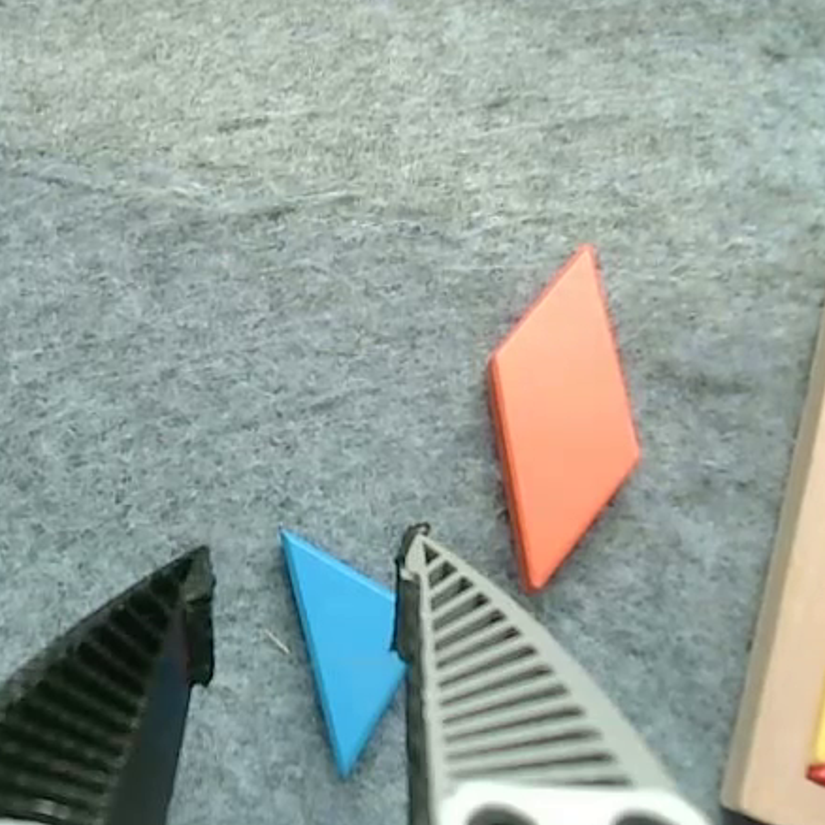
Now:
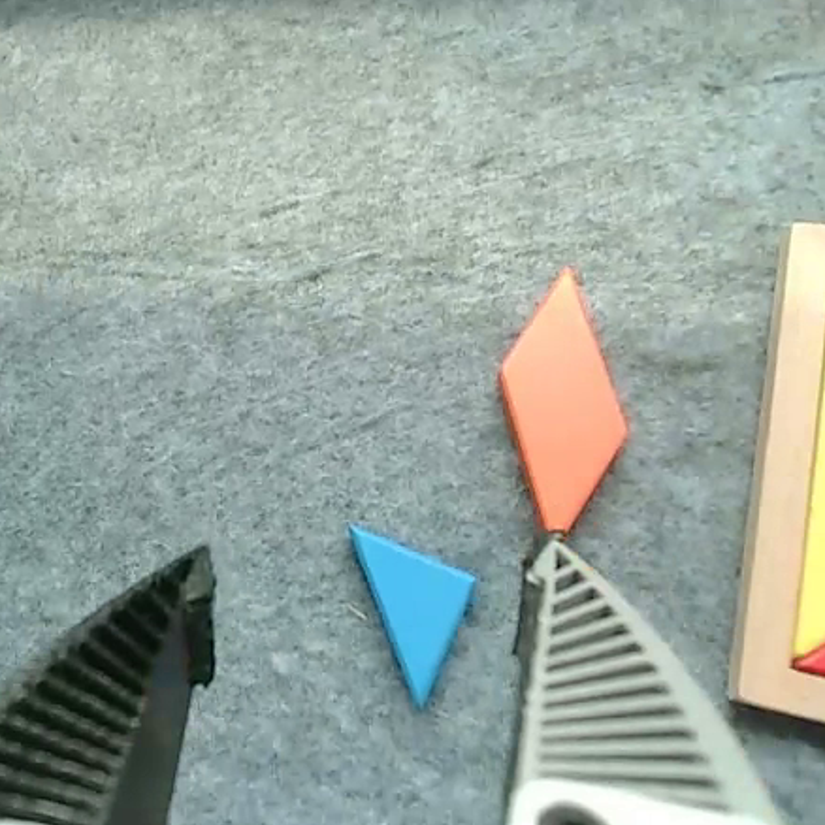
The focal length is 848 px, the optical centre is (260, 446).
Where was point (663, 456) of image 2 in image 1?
[674, 492]
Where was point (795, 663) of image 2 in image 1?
[813, 773]
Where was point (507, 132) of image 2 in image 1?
[529, 71]
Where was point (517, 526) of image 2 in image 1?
[489, 556]
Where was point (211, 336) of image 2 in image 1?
[139, 270]
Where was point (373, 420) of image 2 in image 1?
[328, 402]
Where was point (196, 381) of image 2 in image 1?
[113, 323]
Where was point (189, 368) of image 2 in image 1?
[105, 306]
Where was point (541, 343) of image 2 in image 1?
[546, 332]
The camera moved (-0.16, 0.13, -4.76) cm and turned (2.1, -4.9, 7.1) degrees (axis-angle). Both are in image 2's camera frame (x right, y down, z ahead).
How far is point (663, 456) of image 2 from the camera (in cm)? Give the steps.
In image 1: (674, 492)
Lens distortion: small
Corrected for the turn = (674, 492) rotated by (-2.1, 4.9, -7.1) degrees = (773, 467)
Disparity in x = 773 - 663 = 110 px
Pixels from centre = 773 - 260 = 513 px
Depth = (focal length · move right - pixels from centre · move ahead) / disparity = (848 · (-0.16) - 513 · (-4.76)) / 110 = (-135.68 - (-2441.88)) / 110 = 2306.2 / 110 = 21.0 cm
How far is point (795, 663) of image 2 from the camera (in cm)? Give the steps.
In image 1: (813, 773)
Lens distortion: small
Corrected for the turn = (813, 773) rotated by (-2.1, 4.9, -7.1) degrees = (974, 750)
Disparity in x = 974 - 795 = 179 px
Pixels from centre = 974 - 260 = 714 px
Depth = (focal length · move right - pixels from centre · move ahead) / disparity = (848 · (-0.16) - 714 · (-4.76)) / 179 = (-135.68 - (-3398.64)) / 179 = 3262.96 / 179 = 18.2 cm
